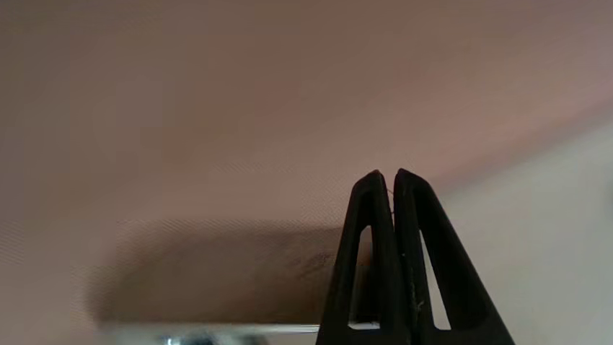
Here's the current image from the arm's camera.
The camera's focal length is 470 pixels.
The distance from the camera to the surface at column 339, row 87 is 0.246 m.
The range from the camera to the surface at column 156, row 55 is 0.204 m.
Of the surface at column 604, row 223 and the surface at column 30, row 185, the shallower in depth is the surface at column 30, row 185.
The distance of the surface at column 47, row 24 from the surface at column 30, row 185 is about 0.068 m.
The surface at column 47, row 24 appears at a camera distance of 0.184 m.
